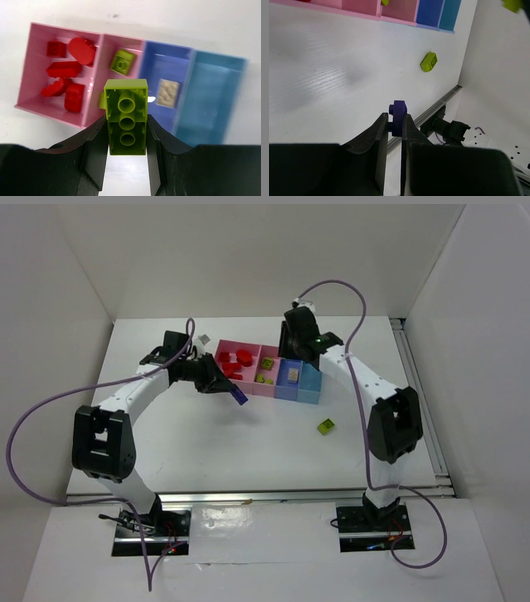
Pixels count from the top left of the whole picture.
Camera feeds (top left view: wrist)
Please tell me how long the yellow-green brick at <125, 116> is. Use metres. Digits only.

0.064

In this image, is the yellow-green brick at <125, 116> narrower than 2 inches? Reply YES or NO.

YES

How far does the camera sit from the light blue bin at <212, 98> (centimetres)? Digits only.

29.2

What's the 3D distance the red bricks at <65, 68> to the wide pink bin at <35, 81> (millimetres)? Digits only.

75

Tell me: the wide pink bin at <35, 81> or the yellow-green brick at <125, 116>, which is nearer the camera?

yellow-green brick

